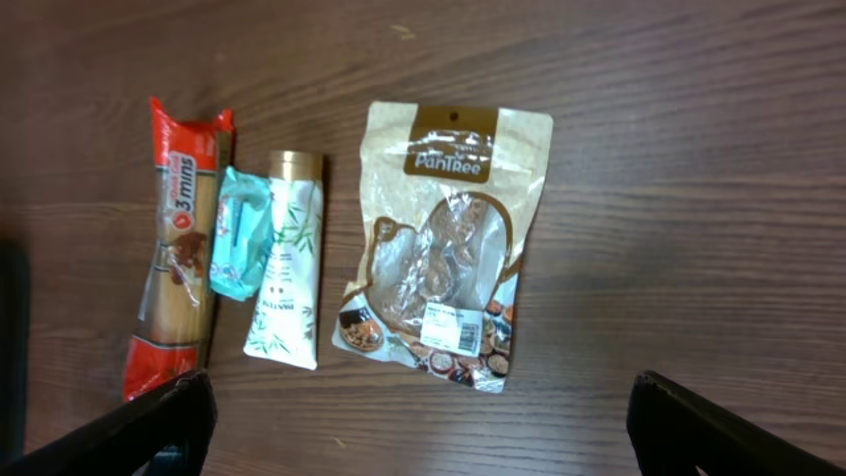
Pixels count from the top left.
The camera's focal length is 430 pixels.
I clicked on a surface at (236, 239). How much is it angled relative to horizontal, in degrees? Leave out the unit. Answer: 12
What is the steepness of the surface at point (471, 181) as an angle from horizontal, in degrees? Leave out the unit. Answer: 18
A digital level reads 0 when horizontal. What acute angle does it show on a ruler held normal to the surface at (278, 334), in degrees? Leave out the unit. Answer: 65
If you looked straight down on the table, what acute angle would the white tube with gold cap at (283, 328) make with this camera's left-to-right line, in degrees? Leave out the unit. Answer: 83
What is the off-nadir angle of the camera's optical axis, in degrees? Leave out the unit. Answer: 19
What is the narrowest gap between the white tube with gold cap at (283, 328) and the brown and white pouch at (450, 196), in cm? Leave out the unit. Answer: 4
